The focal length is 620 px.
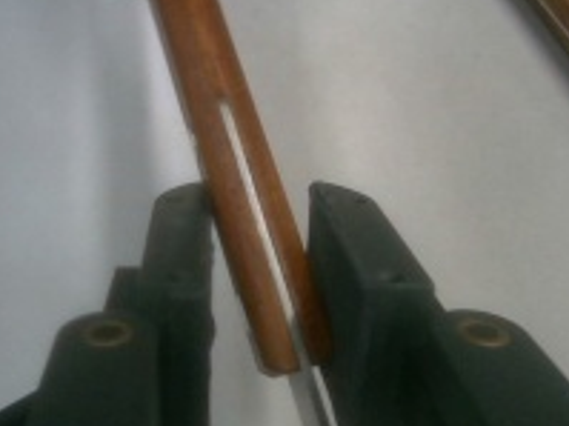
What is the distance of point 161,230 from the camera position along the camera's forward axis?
0.256 ft

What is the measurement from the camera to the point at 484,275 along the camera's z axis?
14.8 cm

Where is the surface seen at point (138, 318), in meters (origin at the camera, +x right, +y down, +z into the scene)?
(-0.016, 0.012, 0.067)

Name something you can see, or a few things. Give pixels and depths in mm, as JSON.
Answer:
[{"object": "handle", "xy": [215, 92], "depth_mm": 92}]

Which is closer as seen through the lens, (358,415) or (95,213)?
(358,415)

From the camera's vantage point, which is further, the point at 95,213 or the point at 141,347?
the point at 95,213

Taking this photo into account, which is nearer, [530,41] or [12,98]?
[12,98]

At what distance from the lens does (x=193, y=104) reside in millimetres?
94

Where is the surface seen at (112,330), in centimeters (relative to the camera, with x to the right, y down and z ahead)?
(-1.8, 1.3, 6.6)

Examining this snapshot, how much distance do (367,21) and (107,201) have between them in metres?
0.079

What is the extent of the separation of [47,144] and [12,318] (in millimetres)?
40

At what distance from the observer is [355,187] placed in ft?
0.485

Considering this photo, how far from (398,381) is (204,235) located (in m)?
0.029

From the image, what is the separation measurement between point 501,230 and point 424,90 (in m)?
0.038

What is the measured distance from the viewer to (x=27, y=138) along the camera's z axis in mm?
136

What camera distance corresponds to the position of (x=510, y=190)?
0.507 feet

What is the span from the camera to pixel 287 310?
0.253 feet

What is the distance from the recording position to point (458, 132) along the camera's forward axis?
0.156 metres
